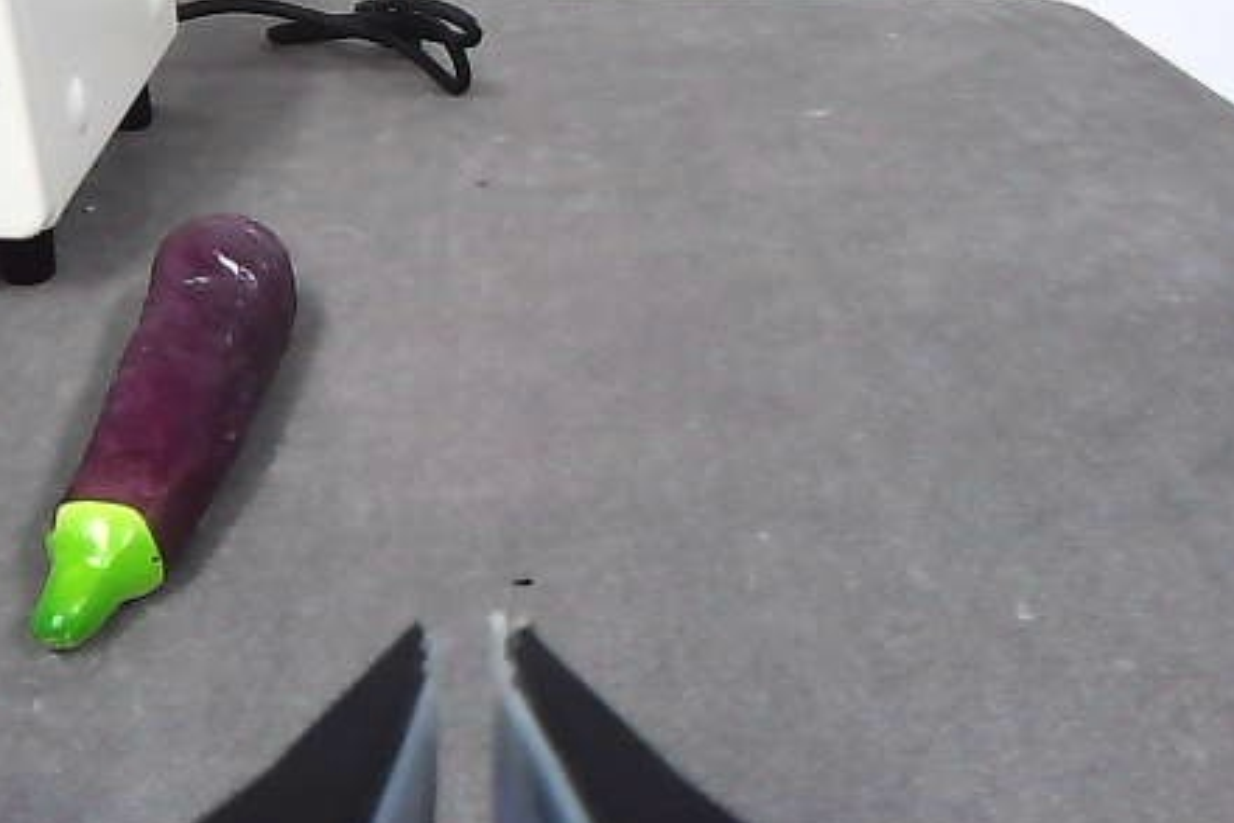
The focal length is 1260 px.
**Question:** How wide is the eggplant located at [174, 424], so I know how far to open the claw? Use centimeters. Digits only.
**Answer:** 3.4

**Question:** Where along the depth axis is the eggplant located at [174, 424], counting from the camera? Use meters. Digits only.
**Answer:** 0.314

